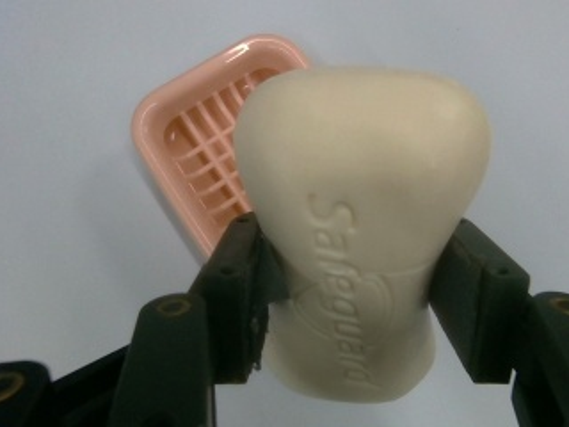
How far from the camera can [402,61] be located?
205 mm

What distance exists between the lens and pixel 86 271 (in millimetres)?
188

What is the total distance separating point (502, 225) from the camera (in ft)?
0.64

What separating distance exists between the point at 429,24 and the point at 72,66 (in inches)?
7.49

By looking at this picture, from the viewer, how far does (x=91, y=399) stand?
6.5 centimetres

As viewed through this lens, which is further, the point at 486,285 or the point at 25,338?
the point at 25,338

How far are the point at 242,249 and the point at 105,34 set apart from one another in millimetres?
178

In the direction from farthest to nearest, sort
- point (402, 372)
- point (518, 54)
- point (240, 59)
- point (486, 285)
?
point (518, 54) > point (240, 59) > point (402, 372) > point (486, 285)

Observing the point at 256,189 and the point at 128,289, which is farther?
the point at 128,289

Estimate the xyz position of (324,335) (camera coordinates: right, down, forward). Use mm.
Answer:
(10, 29, 92)

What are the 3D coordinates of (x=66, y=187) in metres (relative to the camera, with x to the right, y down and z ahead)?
(-0.104, -0.012, 0.193)

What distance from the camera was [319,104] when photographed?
7.3cm

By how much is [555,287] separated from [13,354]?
0.26 m

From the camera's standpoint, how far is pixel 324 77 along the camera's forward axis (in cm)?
7.6

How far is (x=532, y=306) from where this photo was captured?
2.59 inches

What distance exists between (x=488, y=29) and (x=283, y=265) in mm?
202

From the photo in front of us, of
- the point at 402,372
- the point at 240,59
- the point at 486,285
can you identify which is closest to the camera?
the point at 486,285

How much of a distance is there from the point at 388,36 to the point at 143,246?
0.17m

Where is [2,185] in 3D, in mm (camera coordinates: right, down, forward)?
(-134, -13, 193)

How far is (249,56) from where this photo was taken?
6.82 inches

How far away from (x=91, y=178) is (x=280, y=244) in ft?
0.47

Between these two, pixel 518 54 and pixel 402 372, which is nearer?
pixel 402 372

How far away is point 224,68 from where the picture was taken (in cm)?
17.2
